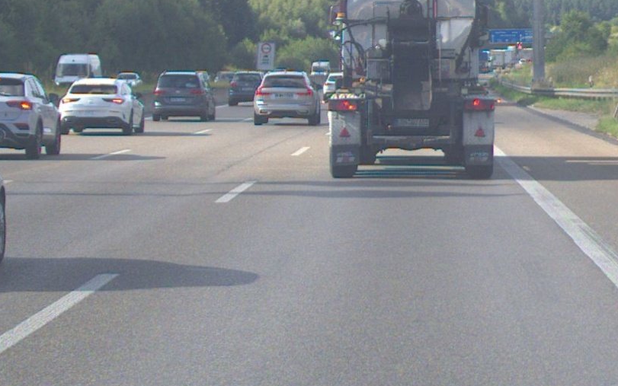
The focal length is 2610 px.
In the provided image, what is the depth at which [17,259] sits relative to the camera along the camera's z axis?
845 inches

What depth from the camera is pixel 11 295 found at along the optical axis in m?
18.1

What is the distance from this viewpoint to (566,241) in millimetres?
23765

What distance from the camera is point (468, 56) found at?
126 ft

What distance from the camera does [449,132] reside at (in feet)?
134
